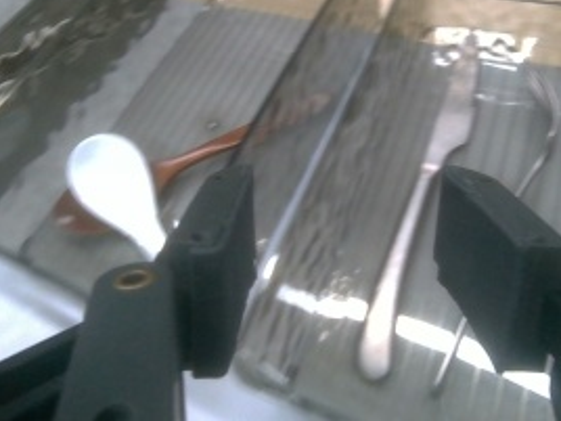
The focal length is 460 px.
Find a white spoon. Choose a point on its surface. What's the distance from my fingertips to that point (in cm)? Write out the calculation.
Where the fingertips would meet: pixel (340, 196), depth ≈ 11.2 cm
White spoon: pixel (107, 170), depth ≈ 26.9 cm
Ahead = object depth - fingertip depth = 26.9 - 11.2 = 15.7 cm
Right of the fingertips ≈ -12.6 cm
Down from the fingertips ≈ -0.6 cm
Distance = √(ahead² + right² + down²) = √(15.7² + (-12.6)² + (-0.6)²) = 20.1 cm
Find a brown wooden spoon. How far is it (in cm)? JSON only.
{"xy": [72, 216], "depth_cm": 26.7}
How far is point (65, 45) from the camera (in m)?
0.276
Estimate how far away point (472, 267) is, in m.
0.081
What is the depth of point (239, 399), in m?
0.216
